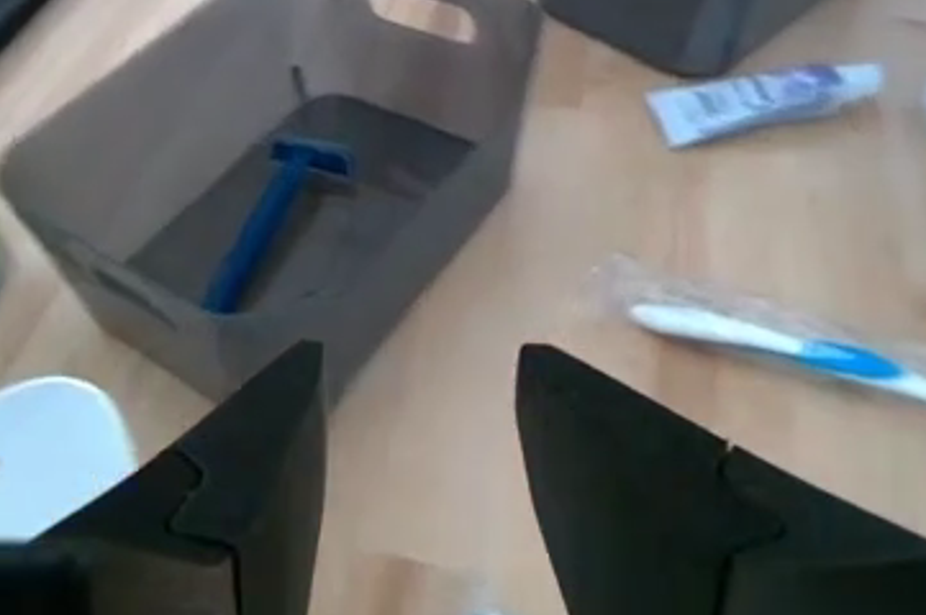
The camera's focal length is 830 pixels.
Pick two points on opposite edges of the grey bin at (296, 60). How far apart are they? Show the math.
Real span ≈ 15.7 cm
Opposite edges: (198, 7), (416, 296)
Span in pixels = sqrt((416 - 198)^2 + (296 - 7)^2) = 362 px
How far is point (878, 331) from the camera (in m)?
0.314
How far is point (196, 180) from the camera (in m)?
0.391
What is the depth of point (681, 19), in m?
0.403
